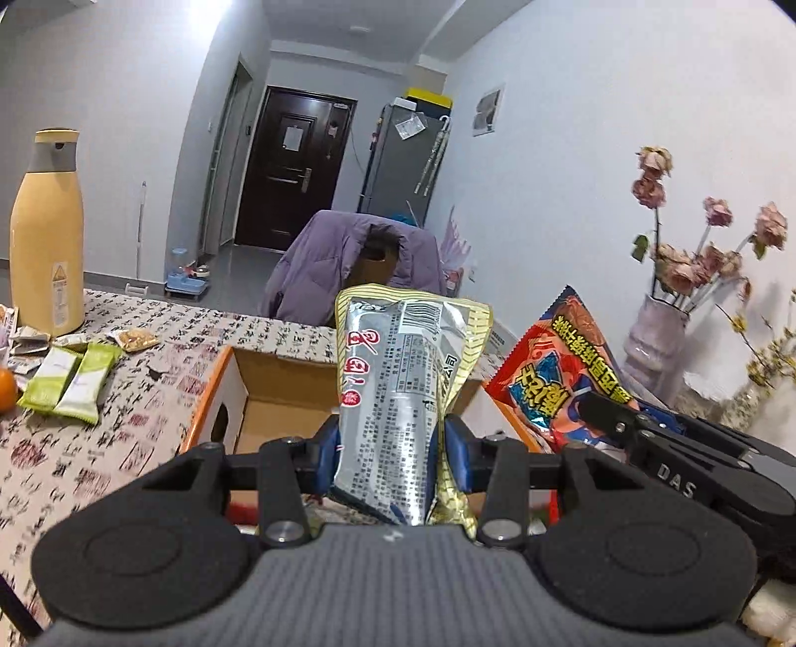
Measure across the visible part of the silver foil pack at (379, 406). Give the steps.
Real span: about 3.8 cm
Edges: (341, 401), (438, 414)
Span in the image = sqrt((438 - 341)^2 + (414 - 401)^2) = 98 px
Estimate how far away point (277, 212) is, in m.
4.451
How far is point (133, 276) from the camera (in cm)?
232.6
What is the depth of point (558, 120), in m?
1.343
